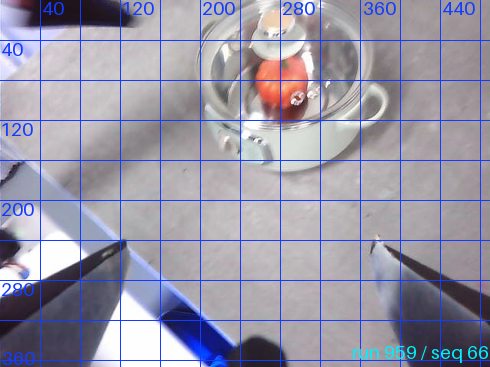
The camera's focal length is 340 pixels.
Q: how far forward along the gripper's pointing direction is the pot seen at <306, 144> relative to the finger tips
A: 13.0 inches.
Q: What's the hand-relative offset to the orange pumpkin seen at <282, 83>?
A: Right by 1.8 inches, up by 1.0 inches, forward by 15.6 inches.
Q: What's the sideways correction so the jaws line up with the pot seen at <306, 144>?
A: Right by 2.9 inches.
